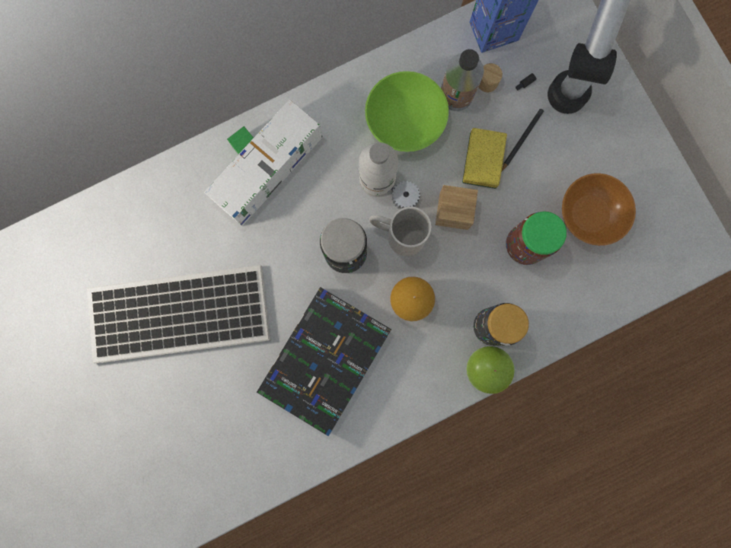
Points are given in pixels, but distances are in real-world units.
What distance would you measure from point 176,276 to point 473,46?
0.668 m

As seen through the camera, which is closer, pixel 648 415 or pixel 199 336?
pixel 199 336

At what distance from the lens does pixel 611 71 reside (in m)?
1.008

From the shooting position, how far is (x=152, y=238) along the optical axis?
3.718ft

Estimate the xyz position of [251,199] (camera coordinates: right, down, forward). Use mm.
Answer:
(-189, -123, 1074)

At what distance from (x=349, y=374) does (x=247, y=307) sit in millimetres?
208

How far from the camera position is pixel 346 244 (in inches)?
39.10

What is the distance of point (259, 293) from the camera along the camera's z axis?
1.108 meters

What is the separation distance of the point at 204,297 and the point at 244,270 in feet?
0.268

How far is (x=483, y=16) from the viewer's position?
43.05 inches

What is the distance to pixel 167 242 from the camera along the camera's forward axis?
113.2 centimetres

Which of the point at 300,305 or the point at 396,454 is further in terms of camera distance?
the point at 396,454

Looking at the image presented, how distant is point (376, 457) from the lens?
195.5 centimetres

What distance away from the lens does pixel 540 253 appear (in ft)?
3.306

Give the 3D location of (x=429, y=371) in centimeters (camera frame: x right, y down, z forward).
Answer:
(11.0, 16.6, 110.7)

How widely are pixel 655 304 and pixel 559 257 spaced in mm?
182

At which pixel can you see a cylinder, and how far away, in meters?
(490, 78), 1.130 meters

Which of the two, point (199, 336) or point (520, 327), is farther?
point (199, 336)
